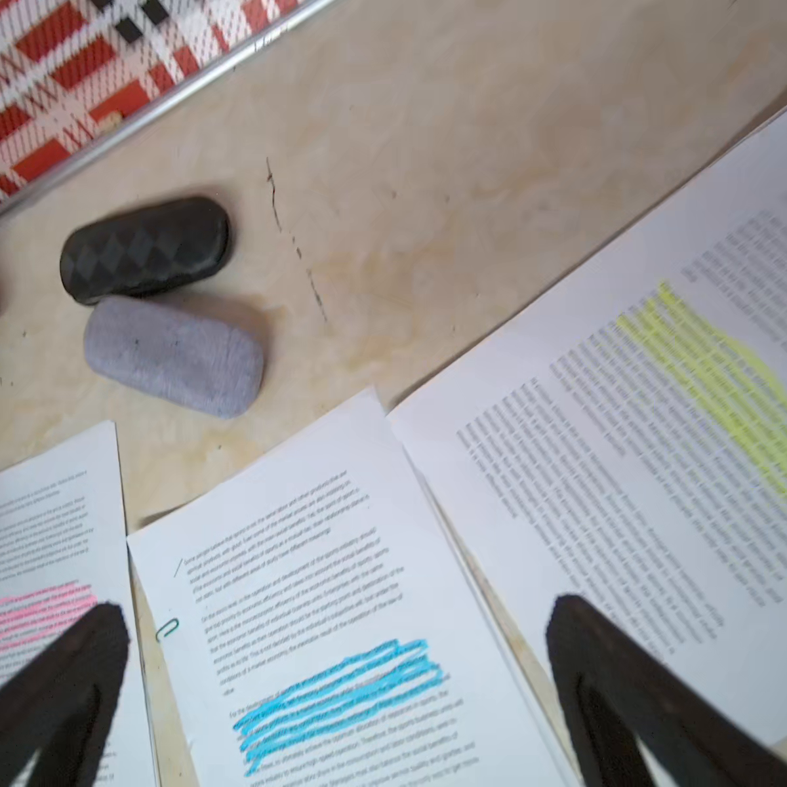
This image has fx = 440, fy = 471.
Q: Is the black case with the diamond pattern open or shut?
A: Shut
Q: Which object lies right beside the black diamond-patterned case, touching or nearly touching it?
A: A fuzzy grey rounded block lies right beside the black case.
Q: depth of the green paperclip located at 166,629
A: approximately 0.318m
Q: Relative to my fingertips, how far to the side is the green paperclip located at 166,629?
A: left: 0.122m
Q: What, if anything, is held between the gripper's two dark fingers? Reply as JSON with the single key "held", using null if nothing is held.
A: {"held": null}
